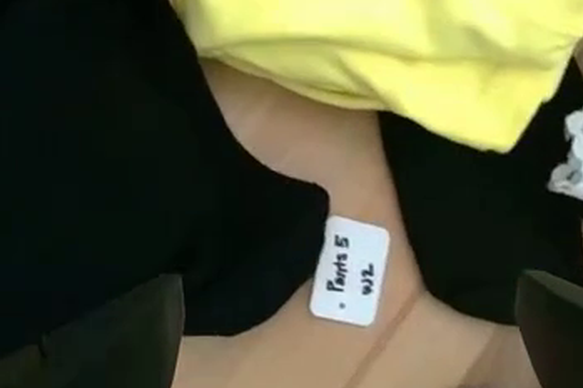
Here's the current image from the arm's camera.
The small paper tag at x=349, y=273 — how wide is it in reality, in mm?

About 35 millimeters

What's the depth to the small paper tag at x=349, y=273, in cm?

About 27.6 centimeters

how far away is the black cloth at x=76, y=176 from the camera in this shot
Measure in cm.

About 21.8 centimeters

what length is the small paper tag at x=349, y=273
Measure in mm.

About 52 millimeters

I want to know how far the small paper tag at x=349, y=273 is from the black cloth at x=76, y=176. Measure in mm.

About 138 millimeters

